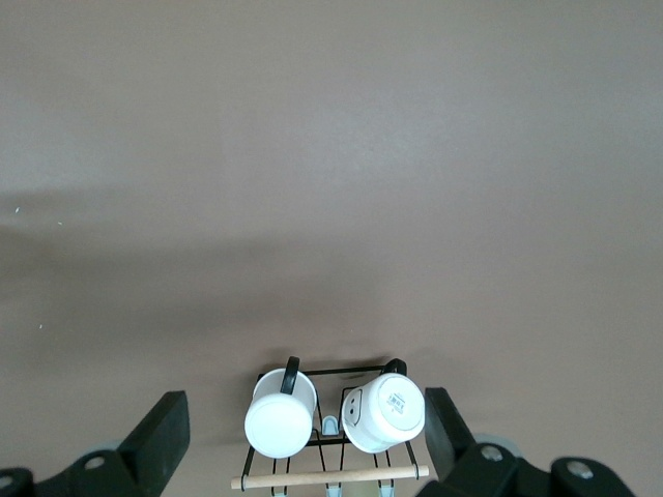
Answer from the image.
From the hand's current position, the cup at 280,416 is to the left.
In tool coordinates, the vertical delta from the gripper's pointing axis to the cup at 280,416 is 7.8 inches down.
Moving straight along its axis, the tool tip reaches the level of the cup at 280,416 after 13.2 inches.
